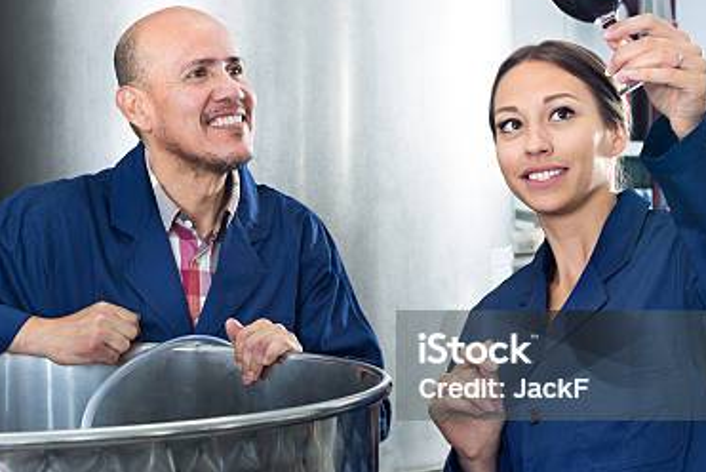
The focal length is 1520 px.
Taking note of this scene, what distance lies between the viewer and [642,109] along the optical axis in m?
5.09

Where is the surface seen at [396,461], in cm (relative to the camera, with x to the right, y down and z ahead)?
(8, 42, 284)

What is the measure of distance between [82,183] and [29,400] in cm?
40

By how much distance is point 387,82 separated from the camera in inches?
108

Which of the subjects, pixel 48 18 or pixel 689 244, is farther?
pixel 48 18

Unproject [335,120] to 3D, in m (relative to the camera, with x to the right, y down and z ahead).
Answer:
(-0.03, -0.20, 2.71)

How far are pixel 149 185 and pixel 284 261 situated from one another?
22cm

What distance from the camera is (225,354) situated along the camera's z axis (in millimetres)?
1722

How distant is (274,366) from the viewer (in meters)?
1.67

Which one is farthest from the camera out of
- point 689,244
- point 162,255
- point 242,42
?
point 242,42

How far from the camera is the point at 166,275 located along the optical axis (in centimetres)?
202

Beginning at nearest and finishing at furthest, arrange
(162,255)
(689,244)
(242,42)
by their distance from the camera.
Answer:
1. (689,244)
2. (162,255)
3. (242,42)

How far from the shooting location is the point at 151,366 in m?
1.75

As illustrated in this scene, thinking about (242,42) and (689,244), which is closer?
(689,244)

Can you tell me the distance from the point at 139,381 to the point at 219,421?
567 mm

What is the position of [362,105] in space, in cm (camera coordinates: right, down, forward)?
(2, -23, 273)

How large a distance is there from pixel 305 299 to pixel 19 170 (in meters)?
0.94

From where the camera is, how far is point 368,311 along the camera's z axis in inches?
109

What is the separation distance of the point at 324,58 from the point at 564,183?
110cm

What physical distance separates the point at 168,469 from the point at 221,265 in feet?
2.86

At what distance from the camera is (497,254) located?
3.01m

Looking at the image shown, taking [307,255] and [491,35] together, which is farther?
[491,35]

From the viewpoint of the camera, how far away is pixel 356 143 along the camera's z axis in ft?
8.94
